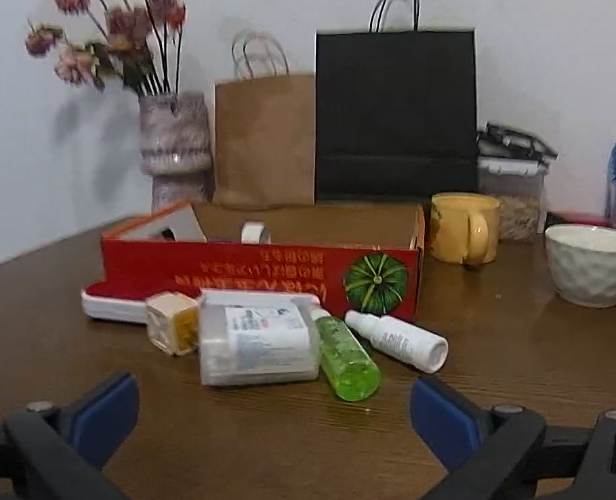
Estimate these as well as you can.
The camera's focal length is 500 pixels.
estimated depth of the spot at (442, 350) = 36.6 cm
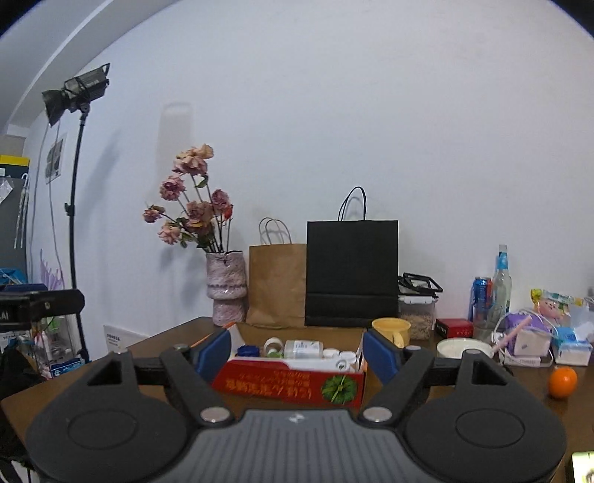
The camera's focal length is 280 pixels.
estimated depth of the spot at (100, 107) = 117.3 cm
